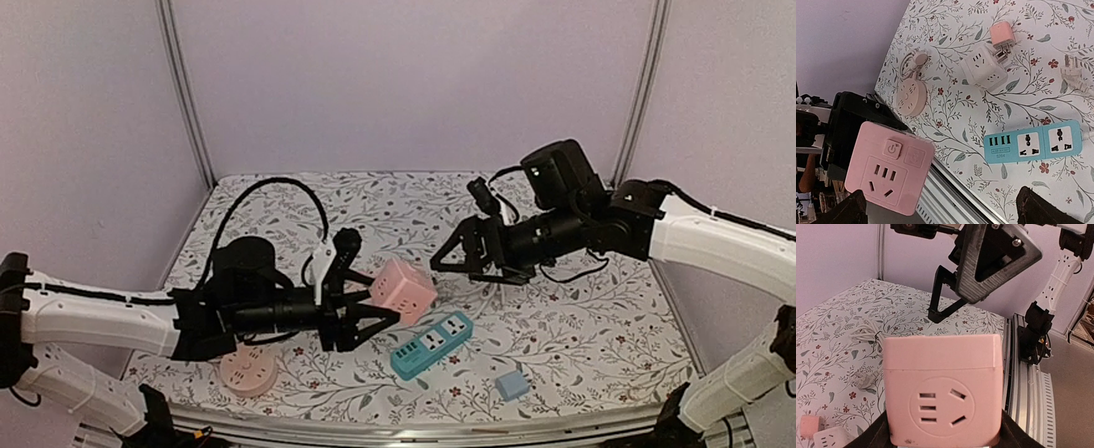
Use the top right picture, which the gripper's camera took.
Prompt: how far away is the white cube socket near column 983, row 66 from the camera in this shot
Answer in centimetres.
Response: The white cube socket near column 983, row 66 sits about 27.7 cm away.

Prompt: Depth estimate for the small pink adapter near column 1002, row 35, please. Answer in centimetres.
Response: Somewhere near 28.9 cm.

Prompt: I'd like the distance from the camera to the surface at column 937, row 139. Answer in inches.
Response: The depth is 16.0 in.

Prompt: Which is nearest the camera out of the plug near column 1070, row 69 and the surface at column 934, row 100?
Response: Pretty sure it's the plug near column 1070, row 69.

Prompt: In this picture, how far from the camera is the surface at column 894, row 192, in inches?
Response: The camera is 4.5 in from the surface at column 894, row 192.

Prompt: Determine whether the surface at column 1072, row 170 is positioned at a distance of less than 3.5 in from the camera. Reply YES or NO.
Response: NO

